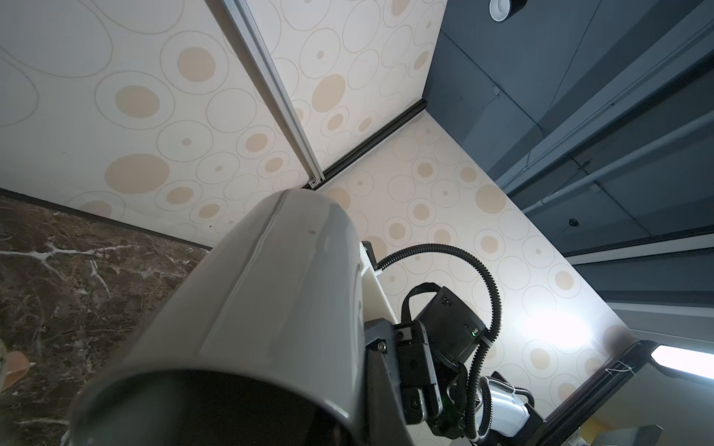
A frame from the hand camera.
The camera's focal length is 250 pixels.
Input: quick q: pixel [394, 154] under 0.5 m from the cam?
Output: No
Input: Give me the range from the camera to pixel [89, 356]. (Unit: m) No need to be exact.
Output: 0.33
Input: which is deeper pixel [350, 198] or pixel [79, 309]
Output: pixel [350, 198]
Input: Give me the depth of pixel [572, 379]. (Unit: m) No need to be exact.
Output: 0.75
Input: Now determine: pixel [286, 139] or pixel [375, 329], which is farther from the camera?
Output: pixel [286, 139]
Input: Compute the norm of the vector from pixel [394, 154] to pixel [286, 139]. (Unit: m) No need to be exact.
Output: 0.44
